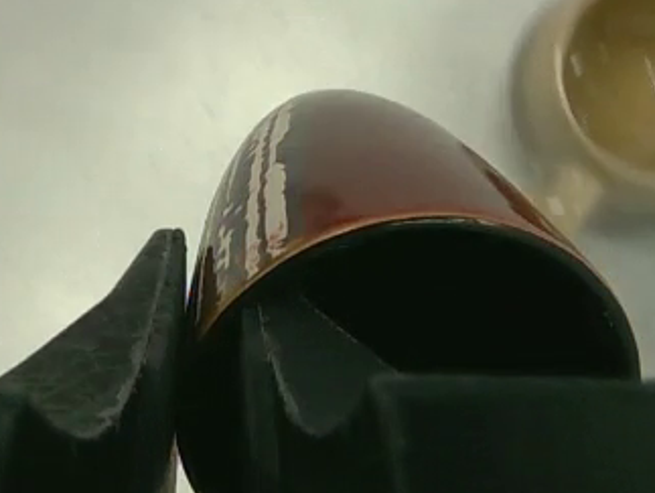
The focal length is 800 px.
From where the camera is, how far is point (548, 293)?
0.448 feet

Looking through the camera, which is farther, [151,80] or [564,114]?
[151,80]

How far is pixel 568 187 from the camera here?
315 millimetres

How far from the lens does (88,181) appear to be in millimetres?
402

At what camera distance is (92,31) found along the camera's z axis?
40.2cm

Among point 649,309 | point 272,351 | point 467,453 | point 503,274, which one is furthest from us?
point 649,309

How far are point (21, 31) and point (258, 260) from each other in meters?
0.352

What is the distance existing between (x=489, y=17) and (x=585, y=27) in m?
0.057

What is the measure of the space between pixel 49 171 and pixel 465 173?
0.322 meters

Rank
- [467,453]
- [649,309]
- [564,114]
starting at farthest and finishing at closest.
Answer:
[649,309], [564,114], [467,453]

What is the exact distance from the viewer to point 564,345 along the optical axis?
136 mm

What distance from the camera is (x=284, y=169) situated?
13.1 cm

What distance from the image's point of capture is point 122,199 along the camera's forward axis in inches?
15.79

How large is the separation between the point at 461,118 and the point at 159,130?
15.0 centimetres

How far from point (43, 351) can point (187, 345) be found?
29 mm

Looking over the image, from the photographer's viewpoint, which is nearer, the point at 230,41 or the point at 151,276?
the point at 151,276

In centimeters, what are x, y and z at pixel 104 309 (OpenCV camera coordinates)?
(-2.8, 0.8, 10.1)

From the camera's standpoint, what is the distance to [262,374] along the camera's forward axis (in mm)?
85

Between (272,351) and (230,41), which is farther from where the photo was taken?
(230,41)

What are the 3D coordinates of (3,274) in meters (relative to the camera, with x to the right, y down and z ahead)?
(-0.168, 0.016, 0.405)

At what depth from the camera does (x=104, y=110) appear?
402 mm

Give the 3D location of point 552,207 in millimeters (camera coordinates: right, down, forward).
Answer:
(86, -16, 319)

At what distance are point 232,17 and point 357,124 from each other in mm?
278
